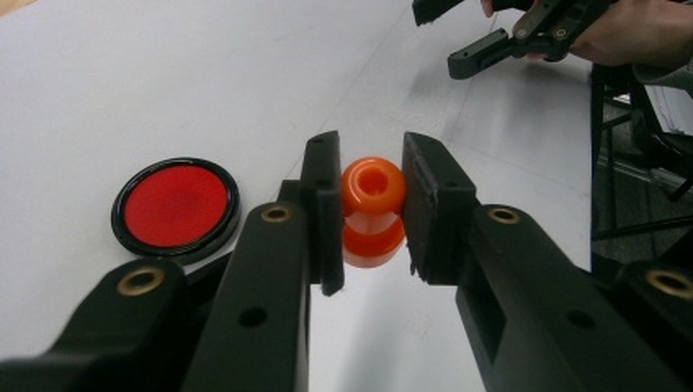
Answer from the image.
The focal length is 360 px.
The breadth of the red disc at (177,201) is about 0.055 m.
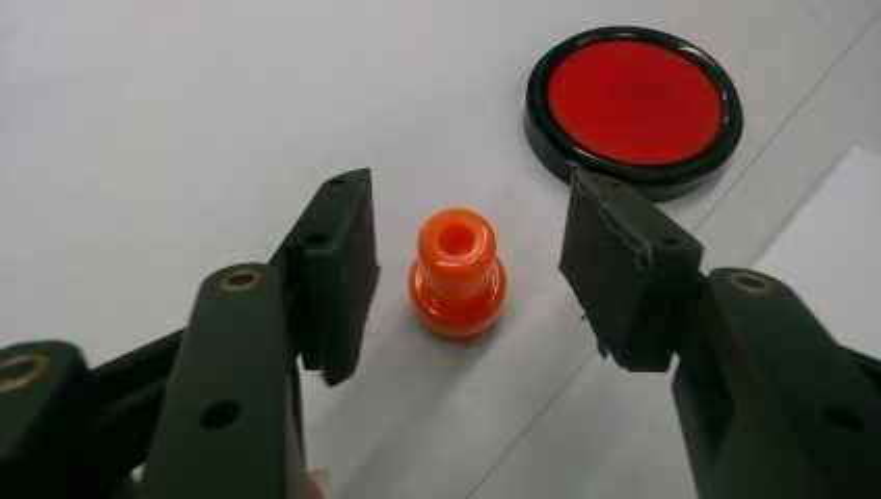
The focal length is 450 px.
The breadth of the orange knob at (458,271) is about 0.025 m.
